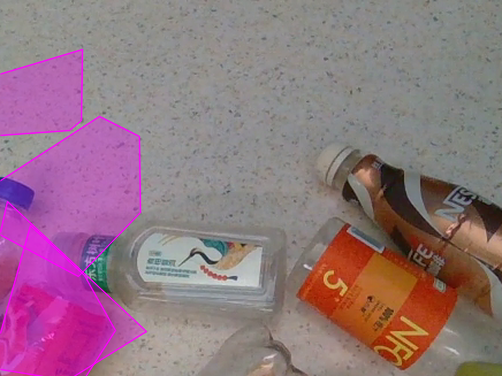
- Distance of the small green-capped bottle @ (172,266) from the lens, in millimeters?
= 270
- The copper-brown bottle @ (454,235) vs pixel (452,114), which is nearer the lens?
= copper-brown bottle @ (454,235)
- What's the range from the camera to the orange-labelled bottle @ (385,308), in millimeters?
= 253
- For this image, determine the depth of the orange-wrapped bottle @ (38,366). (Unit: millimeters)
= 253
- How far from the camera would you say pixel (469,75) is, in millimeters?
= 377
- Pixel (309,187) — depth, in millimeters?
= 348
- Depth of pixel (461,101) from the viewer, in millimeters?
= 367
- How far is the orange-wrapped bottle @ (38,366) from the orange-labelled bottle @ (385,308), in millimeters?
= 205
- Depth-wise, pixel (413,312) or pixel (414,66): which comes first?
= pixel (413,312)
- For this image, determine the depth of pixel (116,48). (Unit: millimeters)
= 420
